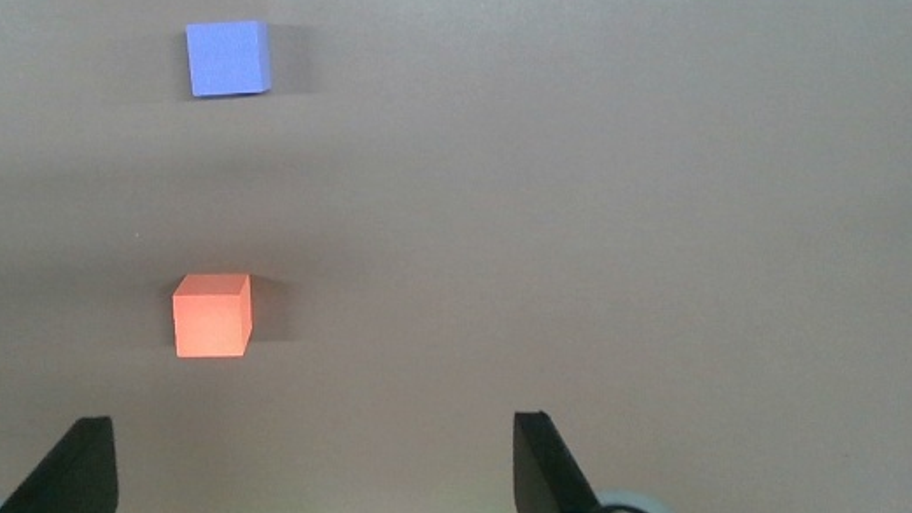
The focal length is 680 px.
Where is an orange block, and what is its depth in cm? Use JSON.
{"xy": [212, 324], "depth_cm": 62.5}
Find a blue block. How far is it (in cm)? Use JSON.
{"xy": [228, 53], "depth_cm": 57.8}
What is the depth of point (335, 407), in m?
0.701
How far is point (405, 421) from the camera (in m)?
0.704
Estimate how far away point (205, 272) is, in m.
0.672
